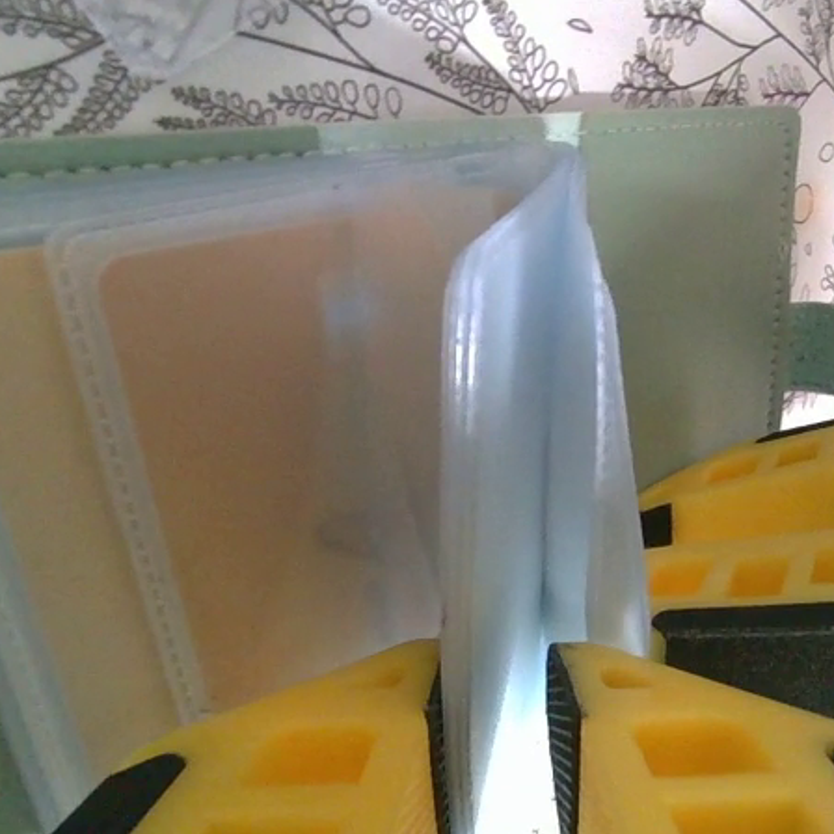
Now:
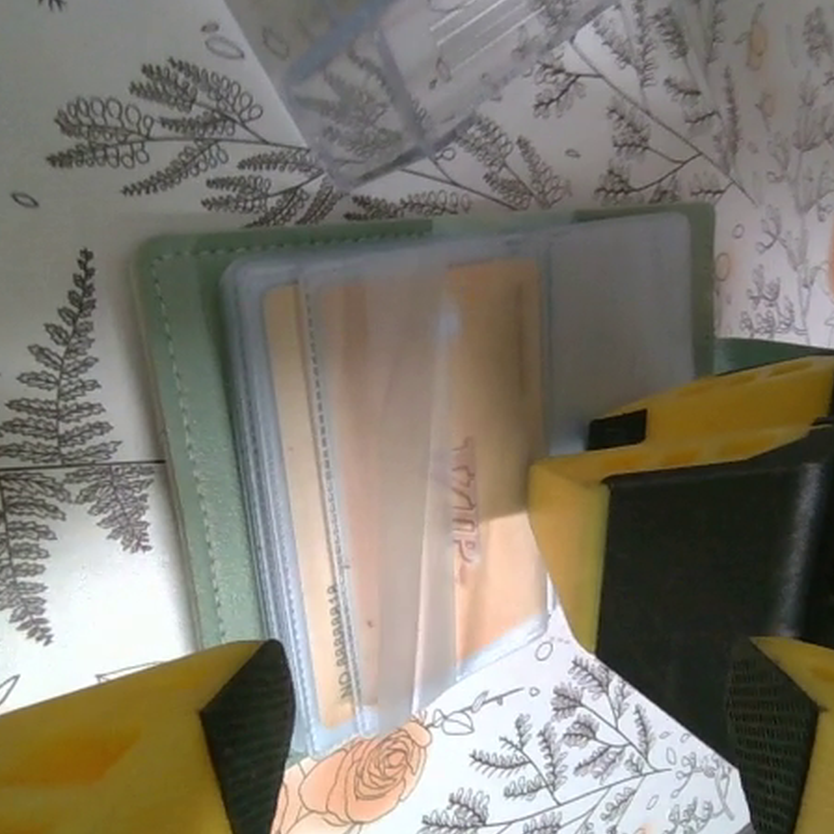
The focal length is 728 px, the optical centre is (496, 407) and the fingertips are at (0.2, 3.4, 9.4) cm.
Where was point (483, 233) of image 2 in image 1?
[417, 152]
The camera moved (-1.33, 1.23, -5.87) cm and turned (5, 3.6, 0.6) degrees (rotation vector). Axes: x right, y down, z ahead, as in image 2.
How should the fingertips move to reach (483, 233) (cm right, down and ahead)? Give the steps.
Match in image 1: (417, 152)
Lens distortion: small
With the camera's turn undone = (417, 152) rotated by (-5, -3.6, -0.6) degrees = (371, 221)
Disparity in x = 371 - 483 = -112 px
Pixels from centre = 371 - 496 = -125 px
Depth = (focal length · move right - pixels from centre · move ahead) / disparity = (728 · (-1.33) - (-125) · (-5.87)) / (-112) = (-968.24 - 733.75) / (-112) = -1701.99 / (-112) = 15.2 cm
Right of the camera = (x - centre x) · depth / focal length = (483 - 496) · 15.2 / 728 = -0.3 cm
Down from the camera = (y - centre y) · depth / focal length = (233 - 407) · 15.2 / 728 = -3.6 cm
From the fingertips = (right, down, depth) - fingertips = (-0.3, -3.6, 15.2) - (0.2, 3.4, 9.4) = (-0.5, -7.0, 5.8) cm
Between the fingers? no
